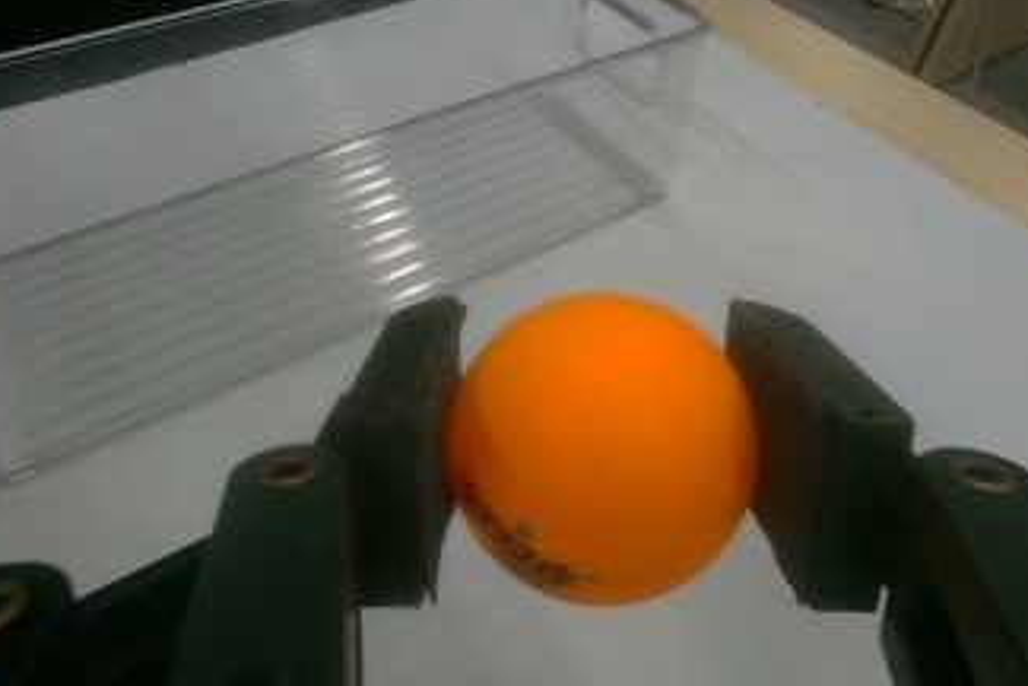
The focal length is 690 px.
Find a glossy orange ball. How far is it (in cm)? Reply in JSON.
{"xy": [601, 446], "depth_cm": 7.5}
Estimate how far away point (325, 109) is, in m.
0.282
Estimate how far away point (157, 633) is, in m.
0.061
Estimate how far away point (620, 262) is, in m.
0.258
